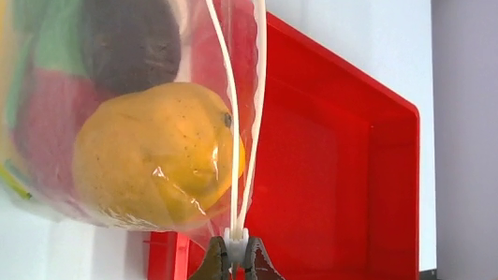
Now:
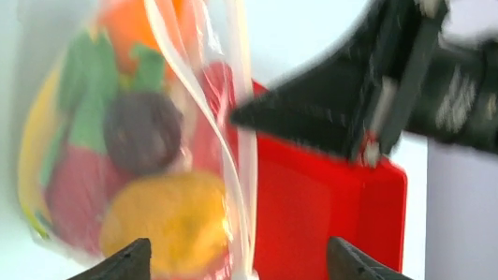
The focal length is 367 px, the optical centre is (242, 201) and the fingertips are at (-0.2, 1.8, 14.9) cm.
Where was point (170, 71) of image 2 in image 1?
out of view
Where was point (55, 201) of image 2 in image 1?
[24, 144]
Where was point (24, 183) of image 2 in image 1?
out of view
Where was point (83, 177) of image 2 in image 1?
[51, 108]
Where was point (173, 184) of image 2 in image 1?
[158, 95]
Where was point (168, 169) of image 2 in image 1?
[156, 83]
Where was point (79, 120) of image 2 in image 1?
[43, 33]
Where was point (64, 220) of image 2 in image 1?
[34, 166]
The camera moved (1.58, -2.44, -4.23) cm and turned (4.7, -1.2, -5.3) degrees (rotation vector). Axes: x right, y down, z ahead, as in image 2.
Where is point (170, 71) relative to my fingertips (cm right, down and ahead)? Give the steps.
In image 1: out of view, so can't triangulate
Depth ≈ 22.4 cm
Right of the camera = (x − centre x) × depth ÷ focal length = (170 − 242) × 22.4 ÷ 367 = -4.4 cm
Down from the camera = (y − centre y) × depth ÷ focal length = (71 − 201) × 22.4 ÷ 367 = -7.9 cm
From the fingertips = (right, down, depth) − fingertips = (-4.4, -7.9, 22.4) − (-0.2, 1.8, 14.9) = (-4.2, -9.7, 7.5) cm
Between the fingers? no
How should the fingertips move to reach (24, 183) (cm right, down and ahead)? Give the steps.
In image 1: out of view, so can't triangulate
Depth ≈ 28.7 cm
Right of the camera ≈ -17.2 cm
Down from the camera ≈ -1.5 cm
From the fingertips = (right, down, depth) − fingertips = (-17.2, -1.5, 28.7) − (-0.2, 1.8, 14.9) = (-17.0, -3.3, 13.8) cm
Between the fingers? no
